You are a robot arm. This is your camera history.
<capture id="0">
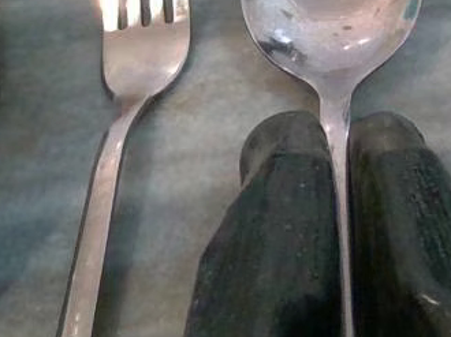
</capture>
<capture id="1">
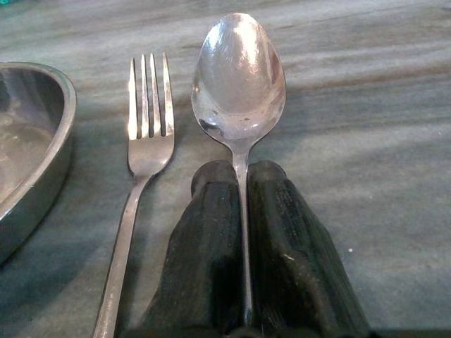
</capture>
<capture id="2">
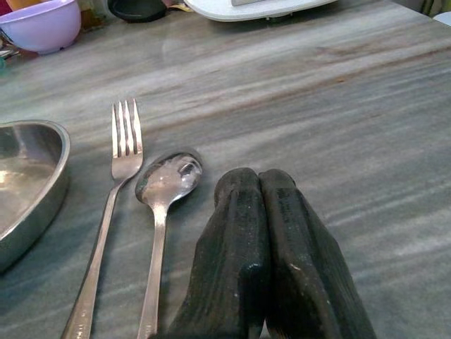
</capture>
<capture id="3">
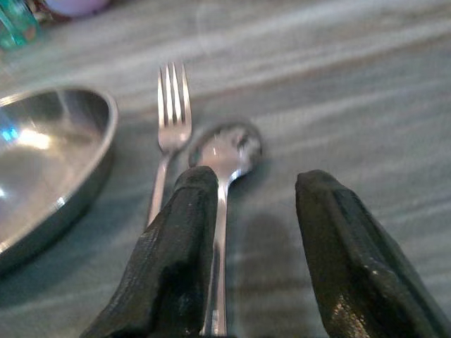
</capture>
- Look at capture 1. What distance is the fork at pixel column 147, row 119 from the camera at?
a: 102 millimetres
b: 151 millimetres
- b
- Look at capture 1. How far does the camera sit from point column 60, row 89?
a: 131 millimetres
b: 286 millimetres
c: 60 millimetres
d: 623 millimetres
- a
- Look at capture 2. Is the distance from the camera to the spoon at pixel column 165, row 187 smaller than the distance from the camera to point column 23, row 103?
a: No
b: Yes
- b
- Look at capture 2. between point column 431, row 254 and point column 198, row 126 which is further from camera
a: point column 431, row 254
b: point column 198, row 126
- b
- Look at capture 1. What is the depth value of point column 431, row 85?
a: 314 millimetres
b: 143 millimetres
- b
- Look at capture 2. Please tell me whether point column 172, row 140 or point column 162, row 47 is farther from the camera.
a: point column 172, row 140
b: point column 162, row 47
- b
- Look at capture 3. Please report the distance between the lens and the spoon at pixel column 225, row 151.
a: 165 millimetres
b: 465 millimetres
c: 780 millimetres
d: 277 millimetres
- a
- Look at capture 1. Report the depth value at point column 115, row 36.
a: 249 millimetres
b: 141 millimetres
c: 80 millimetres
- a
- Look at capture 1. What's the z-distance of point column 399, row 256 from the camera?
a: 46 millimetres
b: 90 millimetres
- b
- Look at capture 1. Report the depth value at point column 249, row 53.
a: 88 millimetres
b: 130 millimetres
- b
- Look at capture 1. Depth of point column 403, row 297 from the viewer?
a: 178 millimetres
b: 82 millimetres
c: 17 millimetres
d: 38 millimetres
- b
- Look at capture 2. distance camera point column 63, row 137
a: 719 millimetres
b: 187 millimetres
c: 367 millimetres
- b
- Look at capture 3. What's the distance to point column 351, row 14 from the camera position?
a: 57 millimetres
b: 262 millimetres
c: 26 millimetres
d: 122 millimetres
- b
